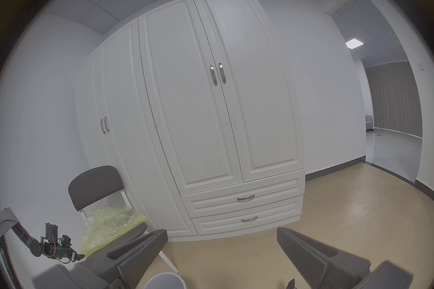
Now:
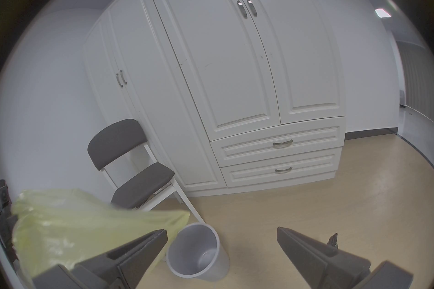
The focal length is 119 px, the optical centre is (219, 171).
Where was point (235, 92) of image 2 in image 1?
[202, 155]
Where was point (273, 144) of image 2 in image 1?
[237, 199]
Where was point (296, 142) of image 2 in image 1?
[258, 196]
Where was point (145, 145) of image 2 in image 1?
[122, 192]
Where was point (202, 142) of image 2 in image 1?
[174, 196]
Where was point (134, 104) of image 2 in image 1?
[114, 152]
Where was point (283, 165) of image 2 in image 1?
[248, 215]
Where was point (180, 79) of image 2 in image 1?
[155, 138]
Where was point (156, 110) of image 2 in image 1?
[134, 162]
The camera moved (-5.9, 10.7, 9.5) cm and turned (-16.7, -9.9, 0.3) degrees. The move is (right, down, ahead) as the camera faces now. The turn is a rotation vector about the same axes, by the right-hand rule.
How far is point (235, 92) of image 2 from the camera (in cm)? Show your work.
In image 1: (202, 155)
Lens distortion: too large to triangulate
Estimated depth ≈ 49.8 cm
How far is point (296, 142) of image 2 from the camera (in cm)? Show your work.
In image 1: (258, 196)
Lens distortion: too large to triangulate
Estimated depth ≈ 57.2 cm
